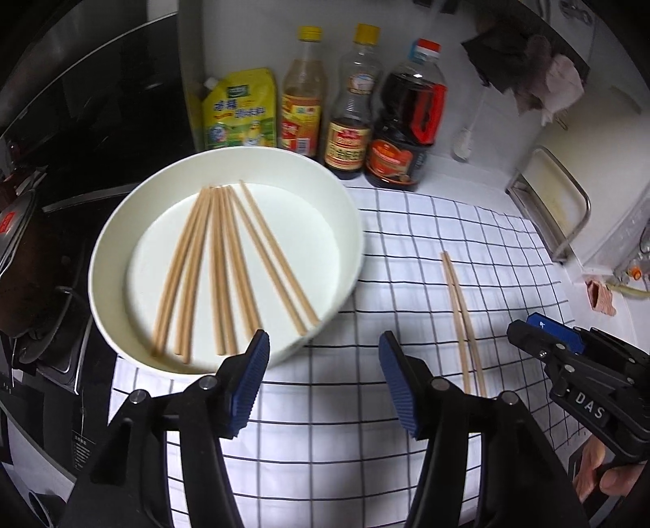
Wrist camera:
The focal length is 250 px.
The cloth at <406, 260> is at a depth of 31.0 cm.
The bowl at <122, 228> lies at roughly 22.5 cm from the camera.
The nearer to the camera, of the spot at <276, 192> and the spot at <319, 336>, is the spot at <319, 336>.
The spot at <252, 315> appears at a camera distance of 22.2 cm.
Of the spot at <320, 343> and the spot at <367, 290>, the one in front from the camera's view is the spot at <320, 343>.
